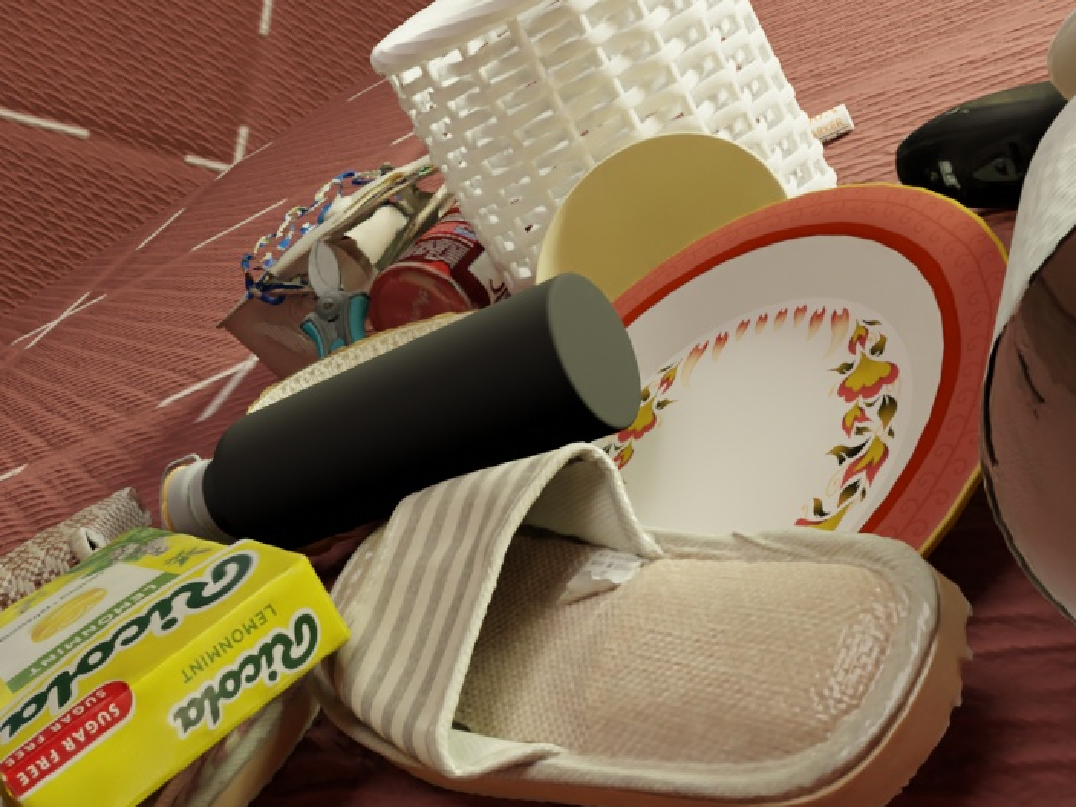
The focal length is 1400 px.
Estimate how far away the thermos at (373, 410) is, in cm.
56.8
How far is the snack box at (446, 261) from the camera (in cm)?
88.2
